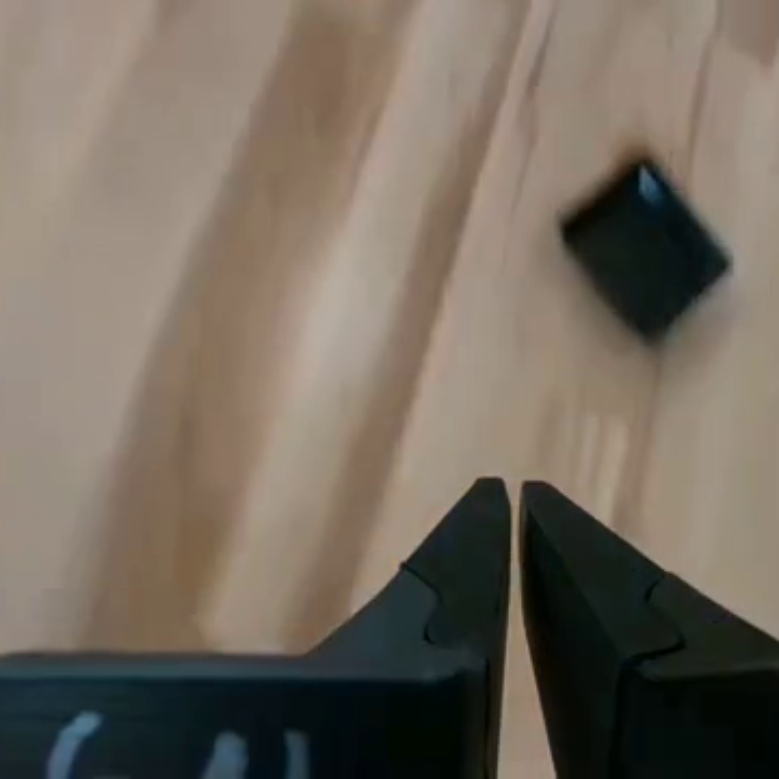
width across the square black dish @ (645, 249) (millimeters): 52
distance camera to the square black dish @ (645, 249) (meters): 0.289
